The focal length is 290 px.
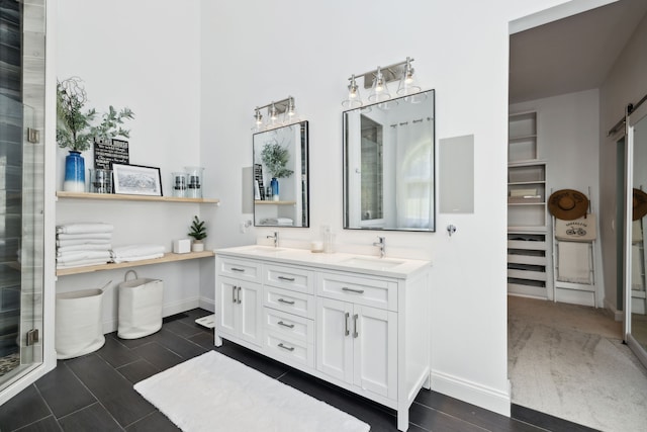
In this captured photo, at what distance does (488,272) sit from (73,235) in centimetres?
316

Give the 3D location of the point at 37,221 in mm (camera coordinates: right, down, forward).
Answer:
(-2062, 37, 2088)

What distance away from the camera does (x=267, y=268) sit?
2.20 m

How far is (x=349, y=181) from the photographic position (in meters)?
2.38

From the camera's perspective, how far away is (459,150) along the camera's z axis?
1875mm

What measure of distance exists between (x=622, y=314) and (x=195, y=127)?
508 cm

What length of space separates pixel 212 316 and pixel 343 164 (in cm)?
227

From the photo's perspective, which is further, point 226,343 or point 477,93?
point 226,343

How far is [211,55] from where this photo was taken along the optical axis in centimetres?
342

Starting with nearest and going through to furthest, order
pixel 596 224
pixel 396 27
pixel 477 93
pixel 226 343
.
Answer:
pixel 477 93 → pixel 396 27 → pixel 226 343 → pixel 596 224

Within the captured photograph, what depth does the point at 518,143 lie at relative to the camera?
14.6ft

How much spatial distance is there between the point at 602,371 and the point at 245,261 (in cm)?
284

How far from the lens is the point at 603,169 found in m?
3.61

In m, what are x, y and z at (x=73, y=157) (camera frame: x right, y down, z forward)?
(-2.11, -0.50, 2.44)

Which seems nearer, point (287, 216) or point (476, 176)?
point (476, 176)

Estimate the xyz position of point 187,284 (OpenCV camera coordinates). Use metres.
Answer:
(-1.64, 0.83, 3.49)

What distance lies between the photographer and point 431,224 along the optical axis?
198 cm

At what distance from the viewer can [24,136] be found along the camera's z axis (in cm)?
204

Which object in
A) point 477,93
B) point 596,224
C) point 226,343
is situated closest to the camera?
point 477,93

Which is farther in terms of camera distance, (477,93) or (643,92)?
(643,92)

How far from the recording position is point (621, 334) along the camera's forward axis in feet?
9.24

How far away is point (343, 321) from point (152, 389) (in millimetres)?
1344

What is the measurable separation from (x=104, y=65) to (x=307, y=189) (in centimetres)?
232
